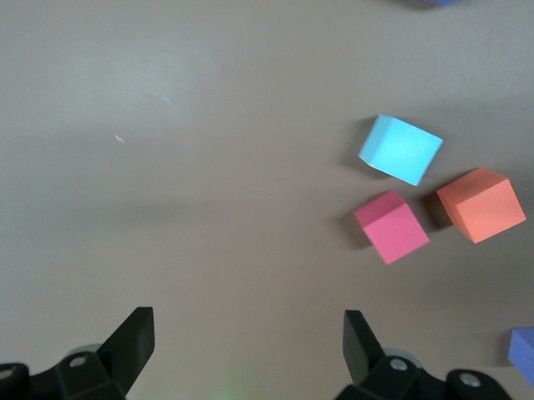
Input: If someone who confuses left with right were asked to point at the object on the left here, which would they point at, the light blue foam cube at x=399, y=149 or the orange block at x=481, y=203?
Output: the orange block
Input: From the camera's view, to which side is the orange block at x=481, y=203 displaced from the gripper, left or right?
Output: right
Input: Would the light blue foam cube at x=399, y=149 sit on the left once the photo is rotated through 180 degrees?
Output: yes
